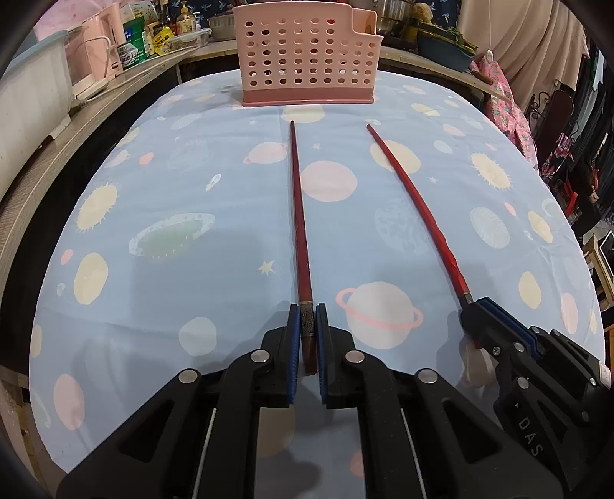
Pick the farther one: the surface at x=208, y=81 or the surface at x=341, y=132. surface at x=208, y=81
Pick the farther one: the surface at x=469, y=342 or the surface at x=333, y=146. surface at x=333, y=146
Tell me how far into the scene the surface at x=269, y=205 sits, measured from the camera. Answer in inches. 6.7
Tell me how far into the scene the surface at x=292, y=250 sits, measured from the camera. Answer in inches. 5.9
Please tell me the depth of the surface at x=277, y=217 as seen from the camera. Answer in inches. 6.5
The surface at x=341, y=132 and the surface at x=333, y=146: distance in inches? 1.2
